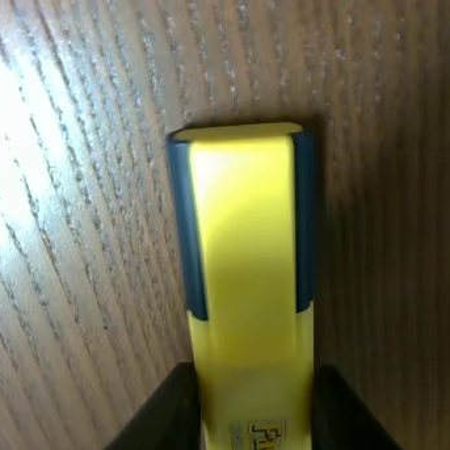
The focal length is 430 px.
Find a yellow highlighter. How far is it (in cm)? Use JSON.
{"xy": [242, 165], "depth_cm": 6.8}
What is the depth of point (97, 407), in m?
0.104
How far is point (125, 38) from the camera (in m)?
0.071
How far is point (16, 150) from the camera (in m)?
0.077
